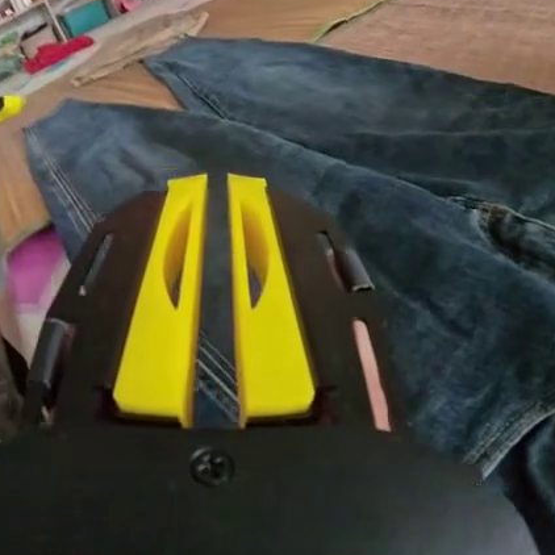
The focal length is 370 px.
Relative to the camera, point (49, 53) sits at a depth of 234.2 cm.
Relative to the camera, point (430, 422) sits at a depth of 34.8 cm.
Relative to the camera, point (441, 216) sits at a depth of 45.0 cm.
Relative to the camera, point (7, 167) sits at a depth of 102.2 cm.
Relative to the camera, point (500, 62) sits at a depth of 71.9 cm.
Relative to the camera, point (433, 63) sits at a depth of 78.2 cm.
